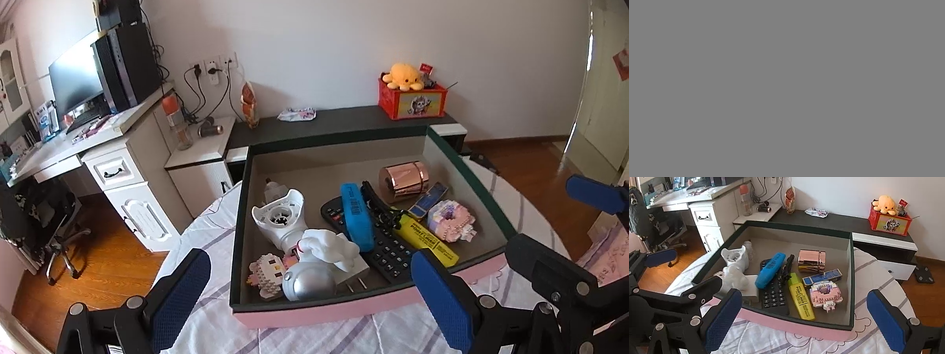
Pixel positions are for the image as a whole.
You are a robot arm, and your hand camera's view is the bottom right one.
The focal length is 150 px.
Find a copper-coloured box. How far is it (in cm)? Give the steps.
Location: (812, 260)
Edge pixels: (798, 260), (825, 262)
Size in pixels = √((825 - 798)² + (262 - 260)²) = 27 px
Physical size ≈ 5.2 cm
Depth = focal length × physical size / size in pixels = 150 × 5.2 / 27 = 28.9 cm
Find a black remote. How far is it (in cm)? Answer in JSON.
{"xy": [773, 295], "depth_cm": 24.2}
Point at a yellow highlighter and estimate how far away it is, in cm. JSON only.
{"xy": [800, 295], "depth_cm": 24.9}
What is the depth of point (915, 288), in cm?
105.5
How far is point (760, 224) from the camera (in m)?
0.381
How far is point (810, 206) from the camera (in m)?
1.304
